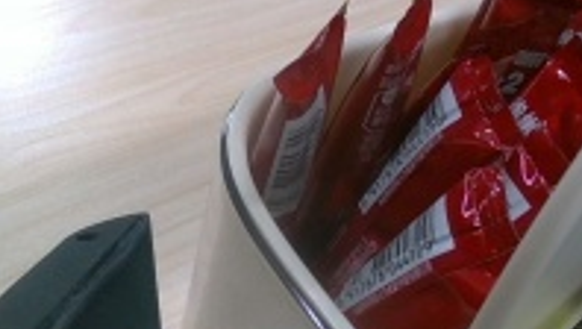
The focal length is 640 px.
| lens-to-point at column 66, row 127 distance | 29.4 cm |
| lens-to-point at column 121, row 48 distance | 34.1 cm |
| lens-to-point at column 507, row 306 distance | 7.0 cm |
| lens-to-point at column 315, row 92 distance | 11.3 cm |
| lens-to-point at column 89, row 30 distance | 34.3 cm |
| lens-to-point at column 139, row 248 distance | 9.0 cm |
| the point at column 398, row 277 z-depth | 11.8 cm |
